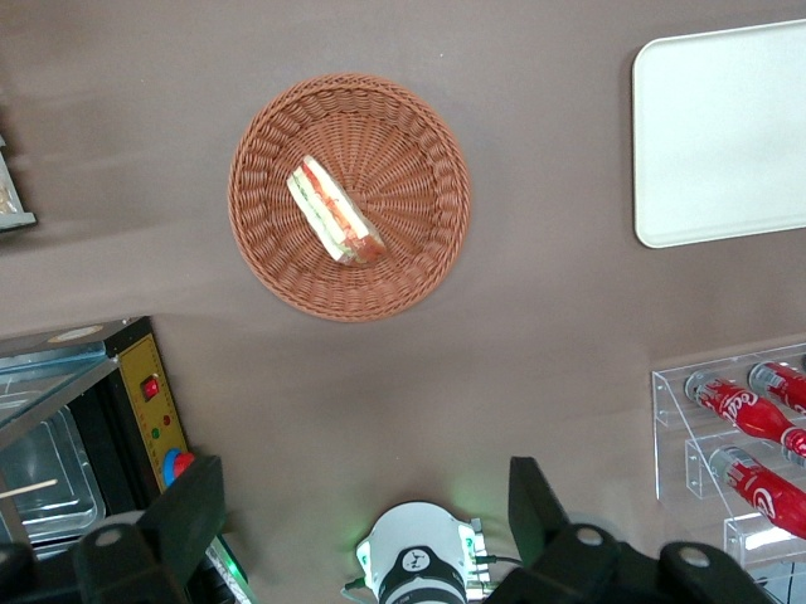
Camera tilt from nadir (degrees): 14
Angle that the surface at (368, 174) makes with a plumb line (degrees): 89
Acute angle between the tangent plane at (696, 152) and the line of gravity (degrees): 90
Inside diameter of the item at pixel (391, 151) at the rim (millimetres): 274
